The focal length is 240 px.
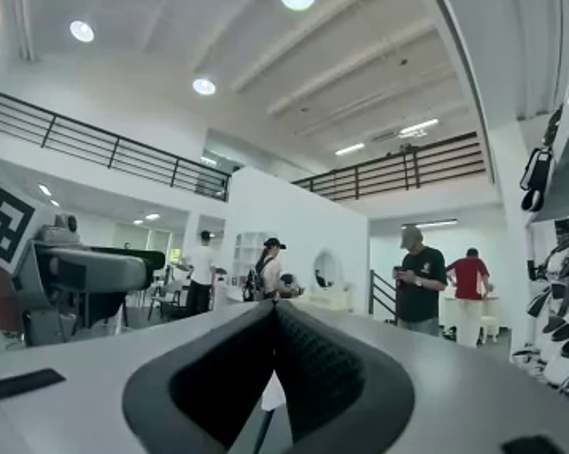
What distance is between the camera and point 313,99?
6545 mm

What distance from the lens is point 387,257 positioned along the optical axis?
17.906ft

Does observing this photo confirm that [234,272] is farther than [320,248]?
Yes

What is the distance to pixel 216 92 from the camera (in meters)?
6.335

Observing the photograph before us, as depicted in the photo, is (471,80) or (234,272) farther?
(234,272)

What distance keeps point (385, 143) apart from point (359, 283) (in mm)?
5919

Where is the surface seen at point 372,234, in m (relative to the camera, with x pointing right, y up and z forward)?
(2.184, -0.211, 5.835)

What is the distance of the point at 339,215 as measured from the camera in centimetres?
371.5

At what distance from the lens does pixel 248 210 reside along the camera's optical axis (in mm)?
5474

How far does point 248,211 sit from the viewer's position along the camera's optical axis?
5.455 m

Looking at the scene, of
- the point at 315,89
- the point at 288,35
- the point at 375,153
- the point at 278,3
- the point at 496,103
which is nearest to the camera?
the point at 496,103

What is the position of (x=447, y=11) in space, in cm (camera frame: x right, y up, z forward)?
(97.8, 120.5, 90.4)

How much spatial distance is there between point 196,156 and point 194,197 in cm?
118.2

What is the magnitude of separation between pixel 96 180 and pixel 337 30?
6390 millimetres

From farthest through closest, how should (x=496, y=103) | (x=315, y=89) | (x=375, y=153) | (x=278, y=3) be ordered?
(x=375, y=153) → (x=315, y=89) → (x=278, y=3) → (x=496, y=103)

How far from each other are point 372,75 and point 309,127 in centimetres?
296.7

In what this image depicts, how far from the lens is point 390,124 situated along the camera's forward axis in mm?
7088

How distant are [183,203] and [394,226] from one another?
509.6cm

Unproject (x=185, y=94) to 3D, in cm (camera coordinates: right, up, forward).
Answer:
(-280.0, 364.7, 575.5)

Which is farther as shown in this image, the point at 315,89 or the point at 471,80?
the point at 315,89

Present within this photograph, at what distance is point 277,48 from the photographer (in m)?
4.831

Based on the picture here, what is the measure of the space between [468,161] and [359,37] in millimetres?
3621

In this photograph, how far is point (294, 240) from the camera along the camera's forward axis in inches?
168.57
